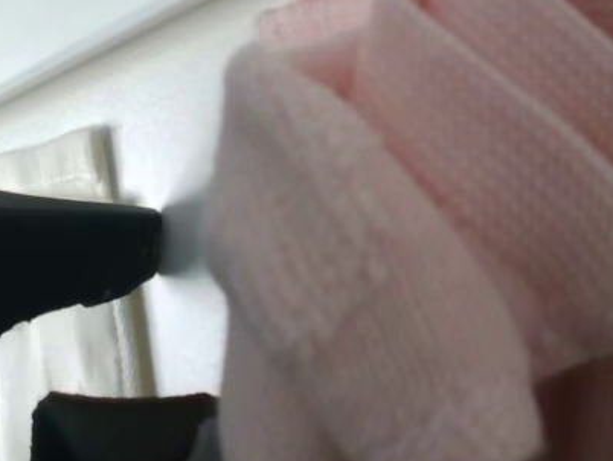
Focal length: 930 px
### How far is the point at <176, 61> from where the picture was taken?
23.6 cm

### Work out how far the point at <17, 388> is from the camera's viewpoint.
31.7 cm

### How far is the point at <109, 390> from me, looking through this camera?
27.9 cm

